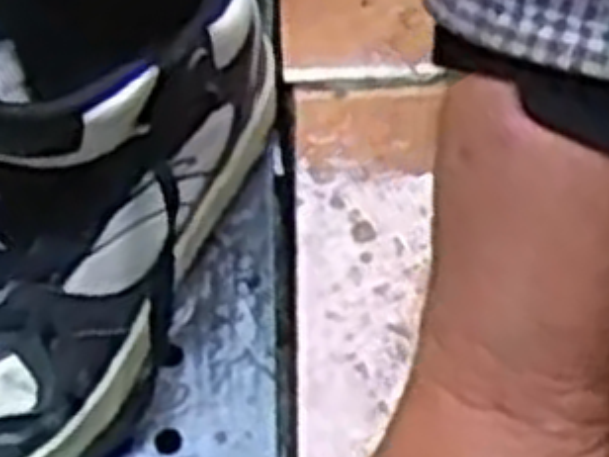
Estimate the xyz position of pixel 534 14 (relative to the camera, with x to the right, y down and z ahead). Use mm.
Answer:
(47, -43, 310)

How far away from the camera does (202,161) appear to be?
22.89 inches

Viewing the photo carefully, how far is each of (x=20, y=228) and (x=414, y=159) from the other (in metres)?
0.181

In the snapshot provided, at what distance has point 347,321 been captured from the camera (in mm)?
619

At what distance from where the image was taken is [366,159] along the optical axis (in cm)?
64.4

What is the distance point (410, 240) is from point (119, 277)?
0.130 metres

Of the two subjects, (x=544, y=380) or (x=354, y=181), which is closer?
(x=544, y=380)

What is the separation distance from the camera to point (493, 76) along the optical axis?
320mm

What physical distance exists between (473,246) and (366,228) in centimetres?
30.9

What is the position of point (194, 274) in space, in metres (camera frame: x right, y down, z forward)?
(-0.045, 0.019, 0.623)

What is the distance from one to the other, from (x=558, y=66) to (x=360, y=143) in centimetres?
34.4

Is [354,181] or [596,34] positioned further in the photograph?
[354,181]

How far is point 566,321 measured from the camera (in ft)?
1.039

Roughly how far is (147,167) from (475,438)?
0.837ft

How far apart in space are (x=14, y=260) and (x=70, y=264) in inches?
0.79

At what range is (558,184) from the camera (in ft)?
1.029

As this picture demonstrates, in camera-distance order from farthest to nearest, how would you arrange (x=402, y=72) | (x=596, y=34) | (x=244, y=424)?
(x=402, y=72) → (x=244, y=424) → (x=596, y=34)

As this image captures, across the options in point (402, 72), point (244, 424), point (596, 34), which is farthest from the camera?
point (402, 72)

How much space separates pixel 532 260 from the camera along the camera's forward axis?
318 millimetres

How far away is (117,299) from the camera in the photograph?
56.9 centimetres

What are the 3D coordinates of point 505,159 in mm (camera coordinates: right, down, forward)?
(41, -14, 316)

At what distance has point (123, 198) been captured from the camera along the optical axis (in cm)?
55.0
